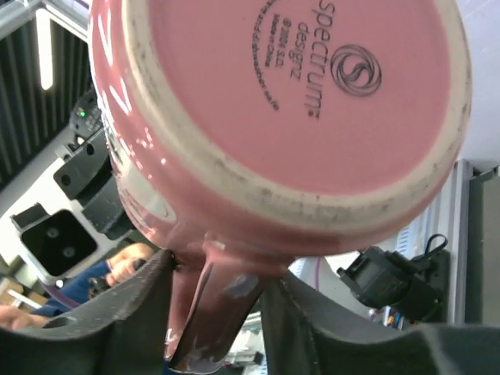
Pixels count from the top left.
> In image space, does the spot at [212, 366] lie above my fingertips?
no
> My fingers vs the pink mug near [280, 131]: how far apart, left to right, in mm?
15 millimetres to the right
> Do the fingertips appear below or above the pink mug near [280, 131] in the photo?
below
